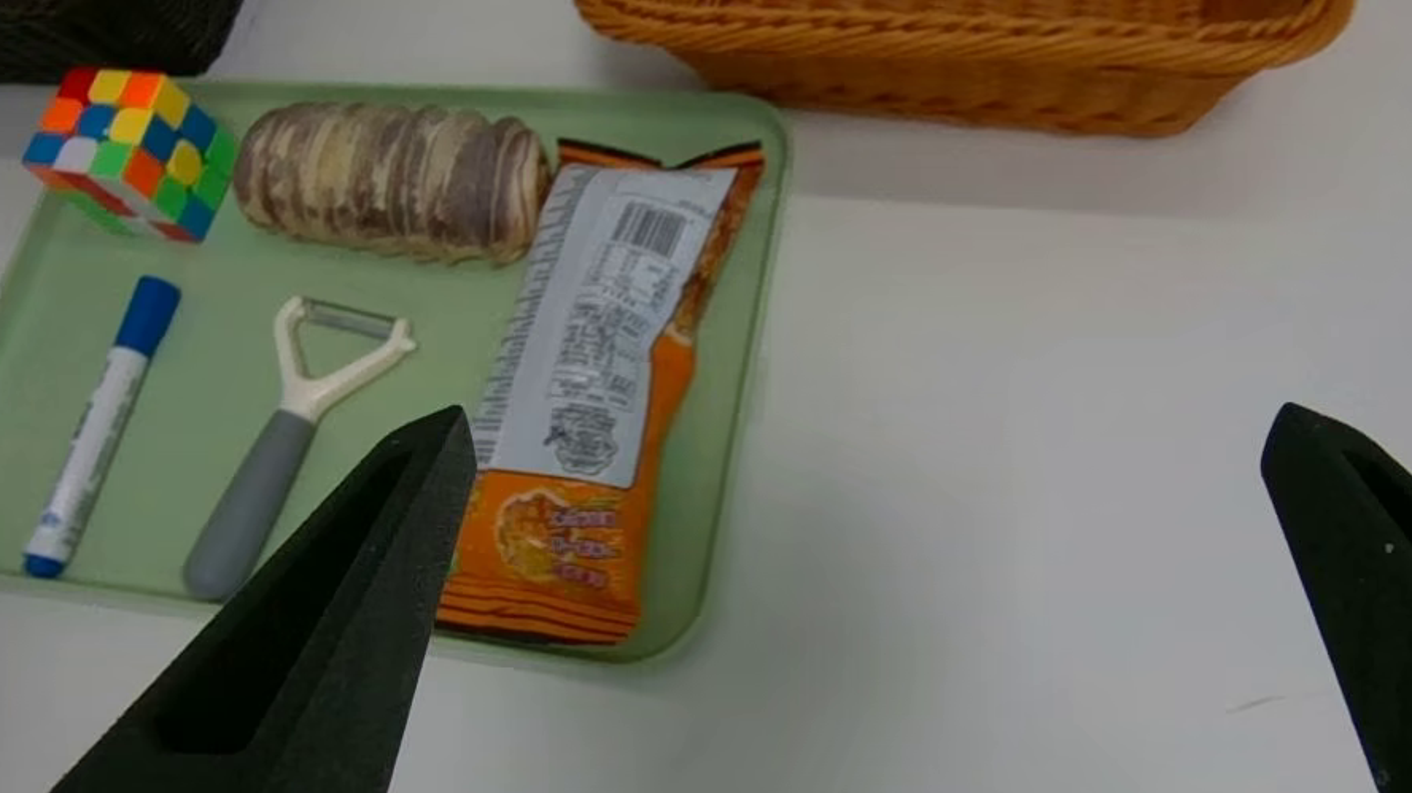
> What width must the gripper clear to close on the beige-and-brown striped bread roll at pixel (376, 177)?
1. 31 mm 2. 44 mm 3. 63 mm
3
> Report the depth value at the blue cap at pixel (150, 315).
1. 663 mm 2. 236 mm 3. 470 mm 4. 333 mm
3
